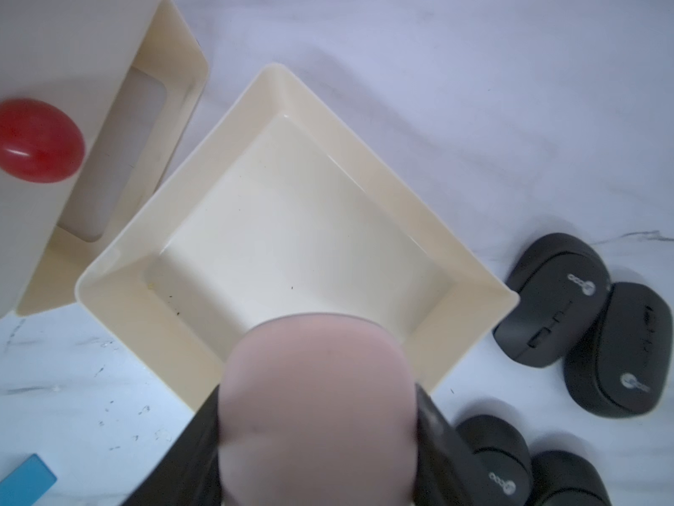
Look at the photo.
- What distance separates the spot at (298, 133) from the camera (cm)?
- I'd estimate 22.3 cm.
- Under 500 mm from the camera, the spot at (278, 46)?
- Yep
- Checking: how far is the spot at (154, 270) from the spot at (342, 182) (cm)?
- Estimated: 16.5 cm.
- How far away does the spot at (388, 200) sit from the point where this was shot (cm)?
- Depth: 22.6 cm.
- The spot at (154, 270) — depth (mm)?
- 218 mm.
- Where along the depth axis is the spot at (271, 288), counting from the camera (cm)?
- It's roughly 22.7 cm from the lens.
